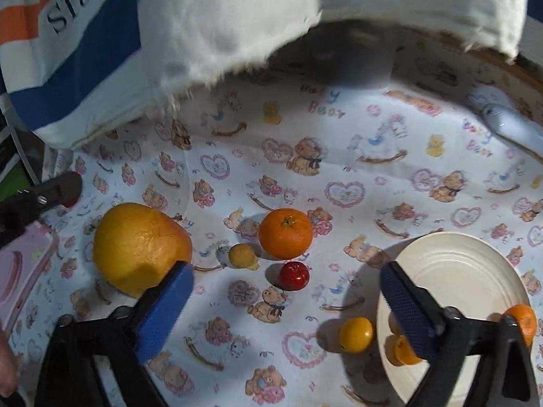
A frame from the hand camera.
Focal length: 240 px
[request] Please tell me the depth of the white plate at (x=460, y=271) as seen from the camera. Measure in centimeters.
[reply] Estimated at 18.9 centimeters.
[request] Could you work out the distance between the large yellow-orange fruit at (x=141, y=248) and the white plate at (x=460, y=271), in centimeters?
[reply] It comes to 29.2 centimeters.
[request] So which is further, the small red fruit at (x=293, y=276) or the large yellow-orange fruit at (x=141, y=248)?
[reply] The more distant is the small red fruit.
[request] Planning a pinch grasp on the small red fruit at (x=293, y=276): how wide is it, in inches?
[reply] Close to 1.0 inches.
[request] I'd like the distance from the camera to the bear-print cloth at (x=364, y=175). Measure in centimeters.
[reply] Roughly 19.5 centimeters.
